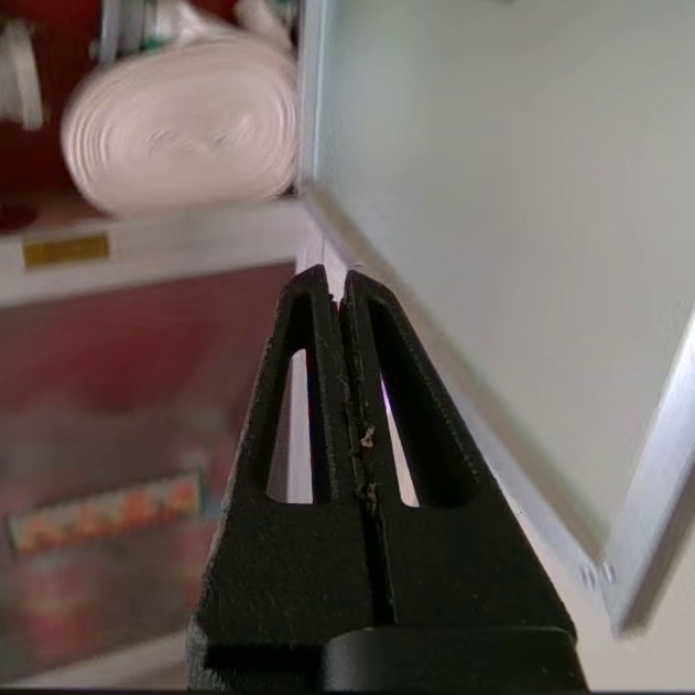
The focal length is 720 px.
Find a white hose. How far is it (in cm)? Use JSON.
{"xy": [177, 119], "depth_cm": 83.0}
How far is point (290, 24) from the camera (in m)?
0.853
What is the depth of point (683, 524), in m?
0.361
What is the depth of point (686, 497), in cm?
34.8
